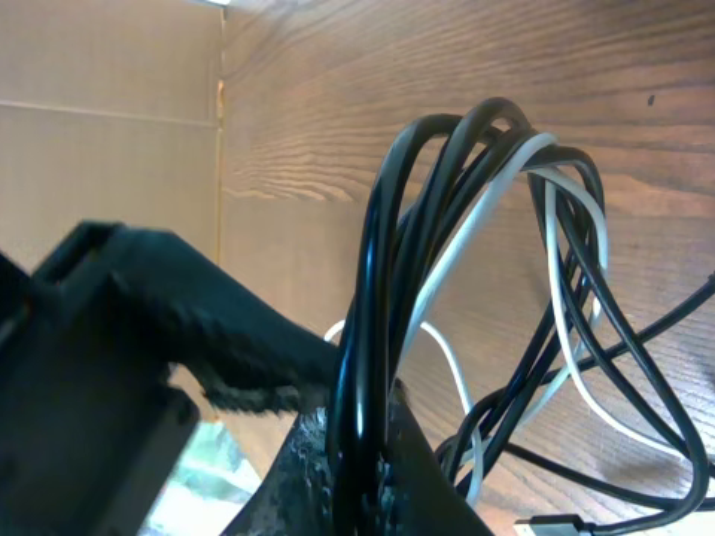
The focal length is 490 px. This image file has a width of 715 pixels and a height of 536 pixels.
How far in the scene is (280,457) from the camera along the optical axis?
0.230ft

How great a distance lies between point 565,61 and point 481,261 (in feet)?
0.44

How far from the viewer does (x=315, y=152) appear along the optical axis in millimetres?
566

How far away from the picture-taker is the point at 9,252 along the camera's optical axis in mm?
782

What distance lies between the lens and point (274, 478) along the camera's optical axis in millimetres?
64

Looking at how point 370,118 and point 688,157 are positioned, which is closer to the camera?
point 688,157

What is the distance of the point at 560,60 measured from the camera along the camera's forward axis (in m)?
0.28

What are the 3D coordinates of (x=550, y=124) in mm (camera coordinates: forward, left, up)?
(291, -115, 86)

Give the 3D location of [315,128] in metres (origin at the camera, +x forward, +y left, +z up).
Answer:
(0.565, 0.050, 0.163)

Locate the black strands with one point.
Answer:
[382, 298]

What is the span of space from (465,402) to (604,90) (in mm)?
217

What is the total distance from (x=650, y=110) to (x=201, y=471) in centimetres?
103.5

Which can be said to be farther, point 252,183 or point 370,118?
point 252,183

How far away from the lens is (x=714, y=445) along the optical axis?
22.2 centimetres

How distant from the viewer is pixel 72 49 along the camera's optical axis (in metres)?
0.78

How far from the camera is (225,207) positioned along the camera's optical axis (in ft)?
2.93

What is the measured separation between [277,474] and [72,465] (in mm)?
79

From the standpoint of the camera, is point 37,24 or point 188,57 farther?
point 188,57
